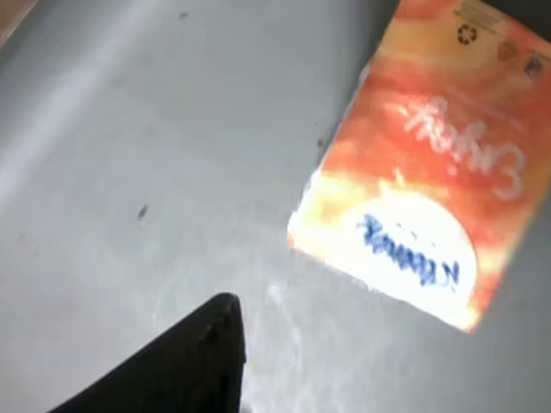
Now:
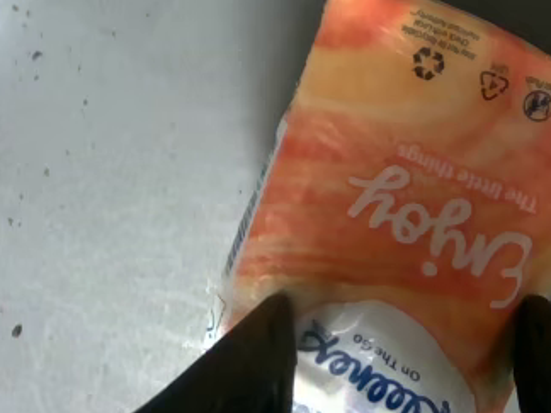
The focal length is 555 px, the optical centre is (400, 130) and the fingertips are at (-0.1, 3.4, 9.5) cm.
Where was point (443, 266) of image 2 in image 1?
[462, 167]
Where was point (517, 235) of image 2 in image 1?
[514, 148]
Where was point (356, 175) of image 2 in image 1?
[413, 102]
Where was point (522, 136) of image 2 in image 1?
[522, 85]
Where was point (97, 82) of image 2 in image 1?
[223, 37]
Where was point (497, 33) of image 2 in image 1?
[510, 20]
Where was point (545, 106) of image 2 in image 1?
[537, 67]
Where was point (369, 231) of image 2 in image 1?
[416, 142]
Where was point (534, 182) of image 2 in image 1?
[528, 115]
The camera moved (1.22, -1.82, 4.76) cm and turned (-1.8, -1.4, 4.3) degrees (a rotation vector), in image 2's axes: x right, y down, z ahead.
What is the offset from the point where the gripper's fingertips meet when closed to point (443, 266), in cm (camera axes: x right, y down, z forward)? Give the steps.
Same point in image 1: (462, 167)
Lens distortion: small
Corrected for the turn = (462, 167) rotated by (1.8, 1.4, -4.3) degrees = (478, 144)
Disparity in y = 144 - 266 = -122 px
Pixels from centre = 144 - 130 = 14 px
Depth = (focal length * move down - pixels from centre * move ahead) / disparity = (555 * (-1.82) - 14 * 4.76) / (-122) = (-1010.1 - 66.64) / (-122) = -1076.74 / (-122) = 8.8 cm
Right of the camera = (x - centre x) * depth / focal length = (443 - 400) * 8.8 / 555 = 0.7 cm
Down from the camera = (y - centre y) * depth / focal length = (266 - 130) * 8.8 / 555 = 2.2 cm
Offset = (right, down, depth) - fingertips = (0.7, 2.2, 8.8) - (-0.1, 3.4, 9.5) = (0.8, -1.2, -0.7) cm
If I closed now, would that point be between the fingertips? maybe
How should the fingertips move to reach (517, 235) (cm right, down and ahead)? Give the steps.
Same point in image 1: (514, 148)
Lens distortion: small
Corrected for the turn = (514, 148) rotated by (1.8, 1.4, -4.3) degrees = (529, 121)
Disparity in y = 121 - 235 = -114 px
Pixels from centre = 121 - 130 = -9 px
Depth = (focal length * move down - pixels from centre * move ahead) / disparity = (555 * (-1.82) - (-9) * 4.76) / (-114) = (-1010.1 - (-42.84)) / (-114) = -967.26 / (-114) = 8.5 cm
Right of the camera = (x - centre x) * depth / focal length = (517 - 400) * 8.5 / 555 = 1.8 cm
Down from the camera = (y - centre y) * depth / focal length = (235 - 130) * 8.5 / 555 = 1.6 cm
Offset = (right, down, depth) - fingertips = (1.8, 1.6, 8.5) - (-0.1, 3.4, 9.5) = (1.9, -1.8, -1.0) cm
If I closed now, would that point be between the fingertips? no
